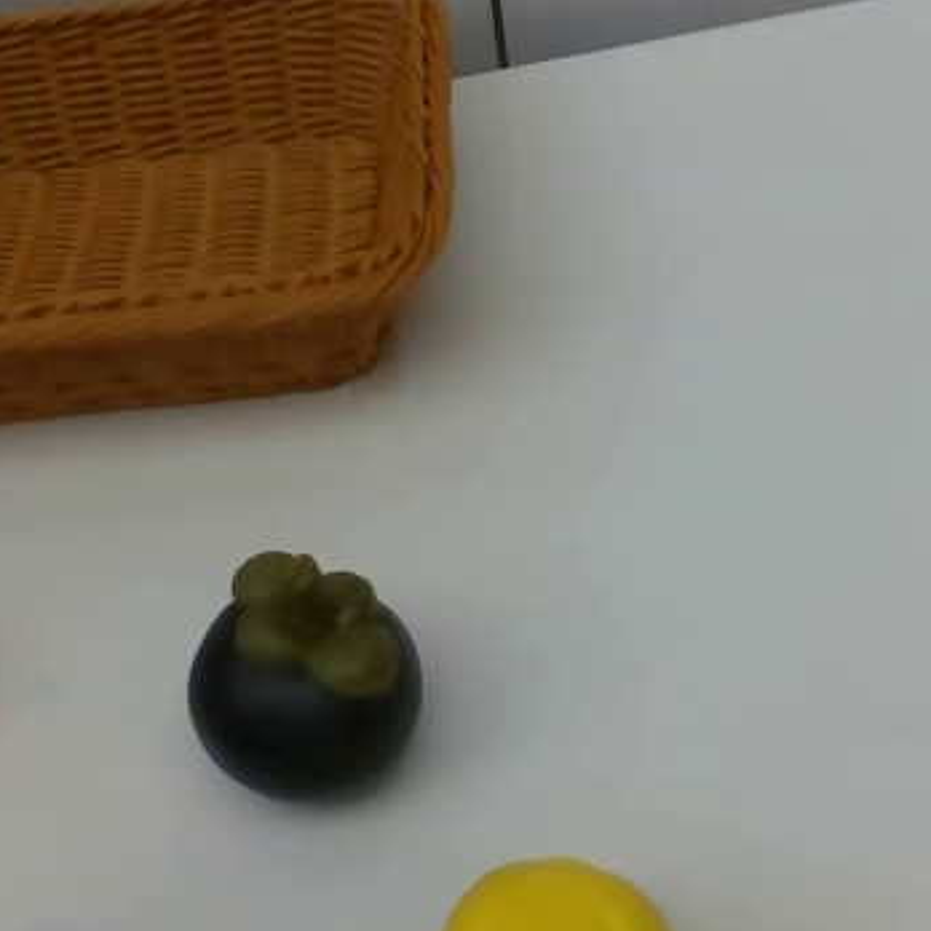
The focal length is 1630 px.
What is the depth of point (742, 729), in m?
0.443
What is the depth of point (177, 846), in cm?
44.1
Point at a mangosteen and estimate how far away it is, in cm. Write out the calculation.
Location: (303, 688)
Opposite edges: (255, 790), (360, 579)
Apparent size = √((360 − 255)² + (790 − 579)²) = 236 px
Real size ≈ 6.1 cm
Depth = focal length × real size ÷ apparent size = 1630 × 6.1 ÷ 236 = 42.1 cm
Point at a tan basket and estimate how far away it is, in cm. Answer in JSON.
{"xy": [172, 199], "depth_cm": 66.3}
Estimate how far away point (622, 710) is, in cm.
45.3
